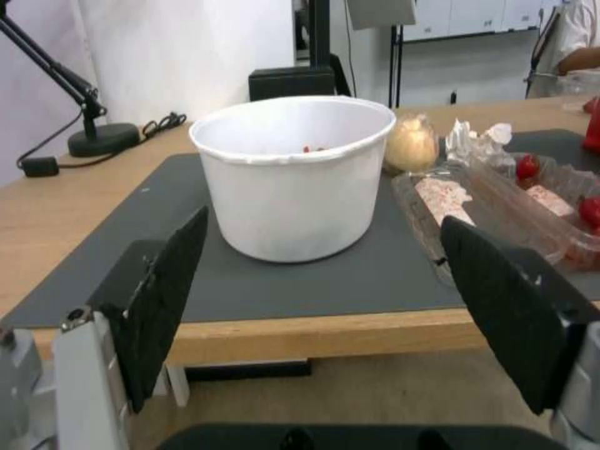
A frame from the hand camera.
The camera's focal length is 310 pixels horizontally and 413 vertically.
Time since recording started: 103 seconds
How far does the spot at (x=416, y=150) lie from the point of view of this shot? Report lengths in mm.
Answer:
427 mm
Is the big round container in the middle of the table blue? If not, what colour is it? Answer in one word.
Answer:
White
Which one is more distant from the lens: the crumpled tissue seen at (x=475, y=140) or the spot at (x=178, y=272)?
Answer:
the crumpled tissue seen at (x=475, y=140)
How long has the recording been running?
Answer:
The recording has been running for 103 seconds.
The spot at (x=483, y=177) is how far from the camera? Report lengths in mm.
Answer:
388 mm
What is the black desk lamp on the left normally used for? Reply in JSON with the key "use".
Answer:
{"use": "lighting up a work area"}
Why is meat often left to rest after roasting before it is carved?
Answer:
Resting lets the juices settle back through the meat, so less runs out when it is cut.
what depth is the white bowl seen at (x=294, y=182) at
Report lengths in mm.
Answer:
254 mm
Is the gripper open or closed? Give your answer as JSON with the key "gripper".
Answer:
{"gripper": "open"}
